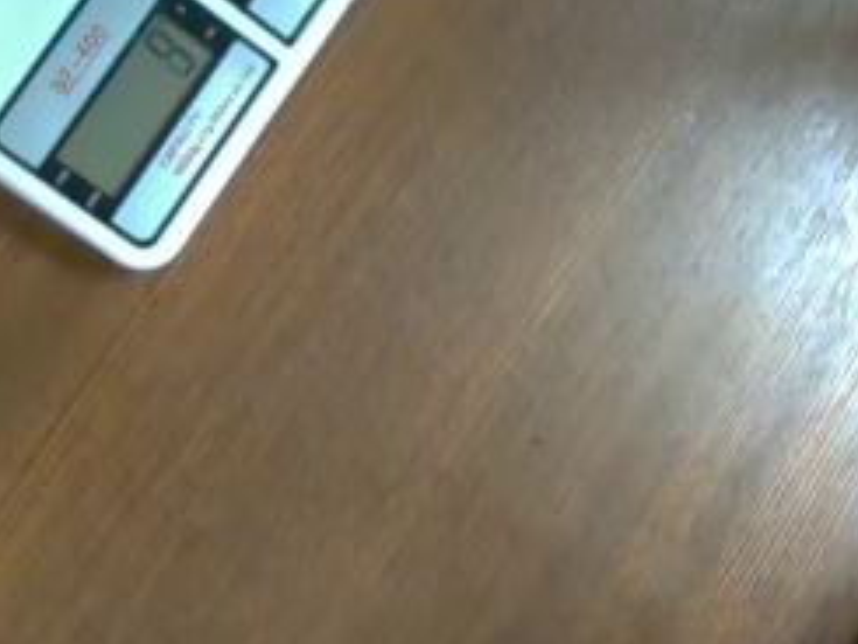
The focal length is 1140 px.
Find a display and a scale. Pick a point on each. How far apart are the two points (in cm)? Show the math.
Display: at (166, 64), depth ≈ 32.4 cm
Scale: at (85, 29), depth ≈ 31.9 cm
Difference in the image plane ≈ 2.4 cm
Depth difference = 32.4 − 31.9 = 0.5 cm
Straight-line distance = √(difference in the image plane² + depth difference²) = √(2.4² + 0.5²) = 2.5 cm
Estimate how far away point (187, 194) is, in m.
0.327
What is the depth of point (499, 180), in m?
0.356
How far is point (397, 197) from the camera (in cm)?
35.1
